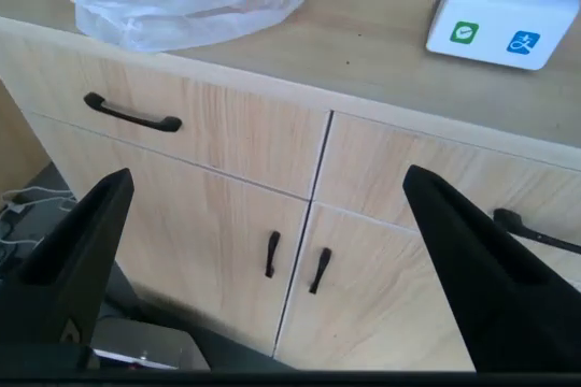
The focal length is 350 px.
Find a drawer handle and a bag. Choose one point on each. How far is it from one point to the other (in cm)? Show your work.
Drawer handle: pixel (506, 216), depth ≈ 31.4 cm
Bag: pixel (150, 26), depth ≈ 31.9 cm
Difference across the image ≈ 36.7 cm
Depth difference = 31.9 - 31.4 = 0.5 cm
Straight-line distance = √(difference across the image² + depth difference²) = √(36.7² + 0.5²) = 36.7 cm
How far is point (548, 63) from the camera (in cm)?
31.7
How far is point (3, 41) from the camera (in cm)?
41.0
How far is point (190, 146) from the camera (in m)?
0.424
